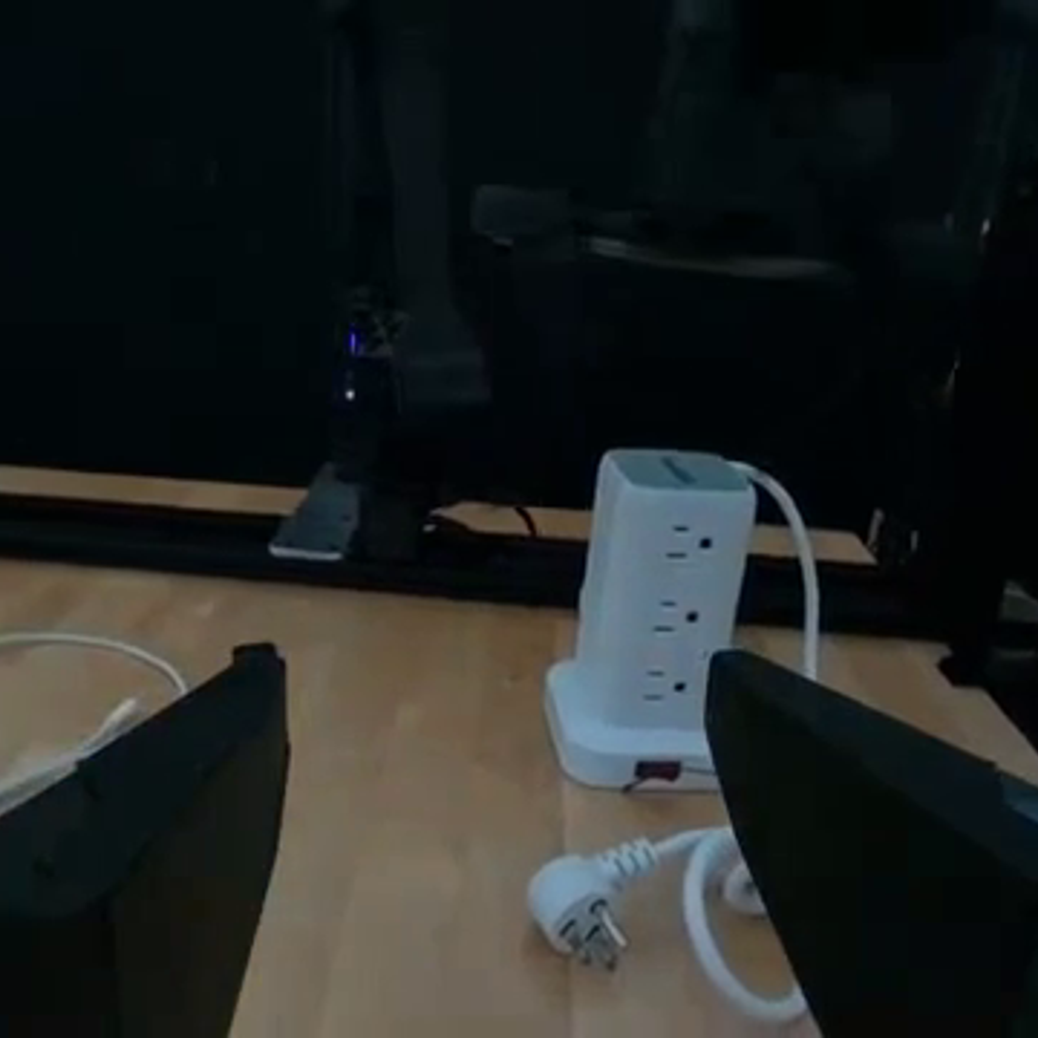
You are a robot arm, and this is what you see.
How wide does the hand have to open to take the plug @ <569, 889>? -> 3.0 centimeters
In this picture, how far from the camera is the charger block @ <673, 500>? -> 40.6 centimeters
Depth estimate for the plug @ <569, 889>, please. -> 34.5 centimeters
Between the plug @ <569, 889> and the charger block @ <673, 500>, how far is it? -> 16.7 centimeters
